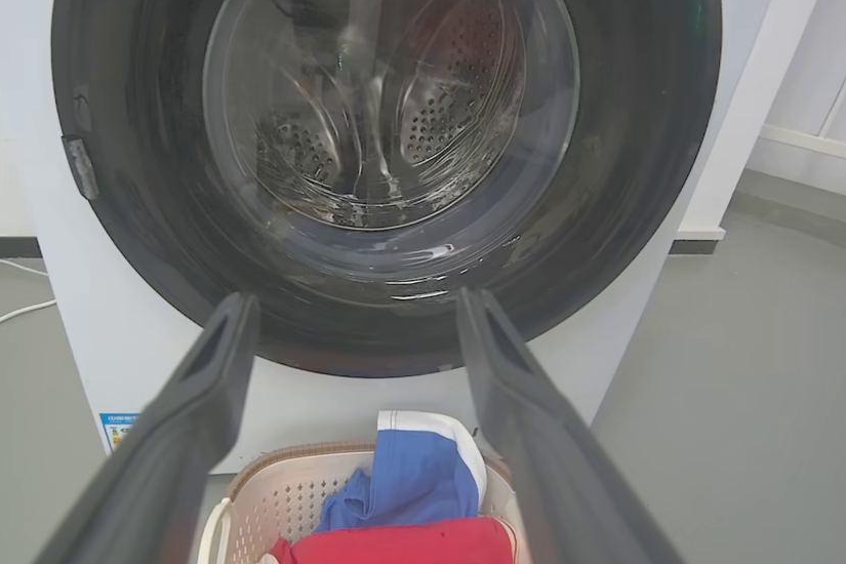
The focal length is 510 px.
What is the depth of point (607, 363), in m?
0.600
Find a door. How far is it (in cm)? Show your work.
Pixel: (139, 70)
Edge pixels: (64, 147), (695, 147)
Apparent span = 695 - 64 = 631 px
Actual span ~ 48.5 cm
Depth = focal length * actual span / apparent span = 510 * 48.5 / 631 = 39.2 cm
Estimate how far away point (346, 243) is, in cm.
51.3
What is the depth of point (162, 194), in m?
0.404
